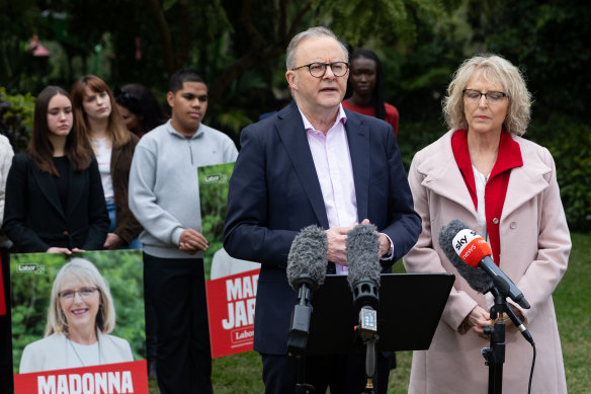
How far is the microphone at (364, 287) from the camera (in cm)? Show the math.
Edge pixels: (361, 224), (366, 335)
Real size parallel to the image plane: about 37.0 cm
Size in pixels = sqrt((366 - 361)^2 + (335 - 224)^2) = 111 px
Focal length: about 1510 px
Depth = focal length * real size / size in pixels = 1510 * 37.0 / 111 = 503.3 cm
